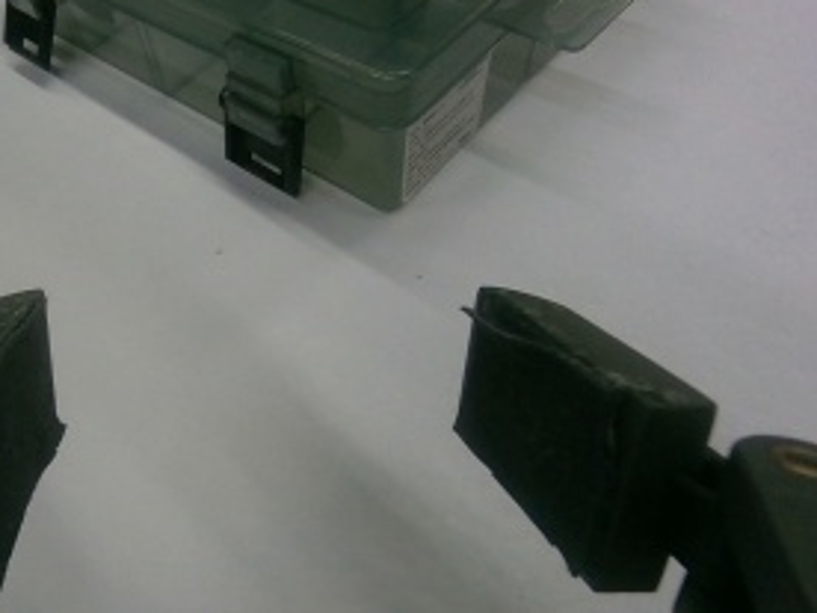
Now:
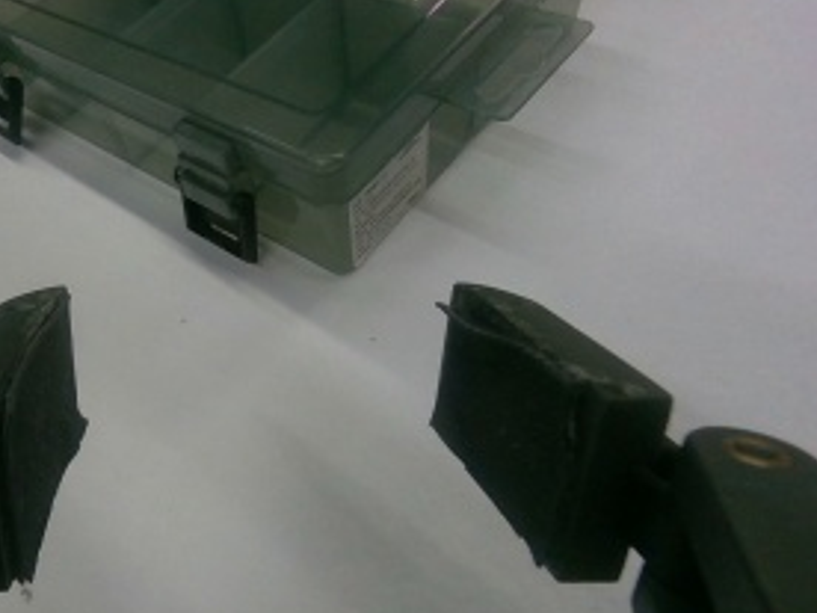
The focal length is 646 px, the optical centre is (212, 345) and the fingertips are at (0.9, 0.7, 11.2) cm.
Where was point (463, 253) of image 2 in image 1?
[515, 195]
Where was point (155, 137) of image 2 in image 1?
[196, 64]
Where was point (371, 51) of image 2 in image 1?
out of view
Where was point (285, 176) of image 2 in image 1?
[344, 96]
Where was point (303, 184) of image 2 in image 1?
[364, 104]
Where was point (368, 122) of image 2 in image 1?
[438, 40]
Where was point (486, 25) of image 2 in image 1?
out of view
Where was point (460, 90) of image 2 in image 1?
[528, 19]
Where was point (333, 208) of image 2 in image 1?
[390, 133]
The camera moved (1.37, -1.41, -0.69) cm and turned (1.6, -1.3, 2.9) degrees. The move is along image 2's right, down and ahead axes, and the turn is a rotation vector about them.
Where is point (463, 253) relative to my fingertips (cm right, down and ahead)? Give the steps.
In image 1: (515, 195)
Lens distortion: small
With the camera's turn undone = (515, 195) rotated by (-1.6, 1.3, -2.9) degrees = (523, 197)
Disparity in x = 523 - 463 = 60 px
Pixels from centre = 523 - 212 = 311 px
Depth = (focal length * move right - pixels from centre * move ahead) / disparity = (646 * 1.37 - 311 * (-0.69)) / 60 = (885.02 - (-214.59)) / 60 = 1099.61 / 60 = 18.3 cm
Right of the camera = (x - centre x) * depth / focal length = (463 - 212) * 18.3 / 646 = 7.1 cm
Down from the camera = (y - centre y) * depth / focal length = (253 - 345) * 18.3 / 646 = -2.6 cm
Offset = (right, down, depth) - fingertips = (7.1, -2.6, 18.3) - (0.9, 0.7, 11.2) = (6.2, -3.3, 7.1) cm
Between the fingers? no
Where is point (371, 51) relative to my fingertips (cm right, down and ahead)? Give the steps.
In image 1: out of view, so can't triangulate
Depth by eye ~ 20.1 cm
Right of the camera = (x - centre x) * depth / focal length = (371 - 212) * 20.1 / 646 = 4.9 cm
Down from the camera = (y - centre y) * depth / focal length = (51 - 345) * 20.1 / 646 = -9.1 cm
Offset = (right, down, depth) - fingertips = (4.9, -9.1, 20.1) - (0.9, 0.7, 11.2) = (4.0, -9.8, 8.9) cm
Between the fingers? no
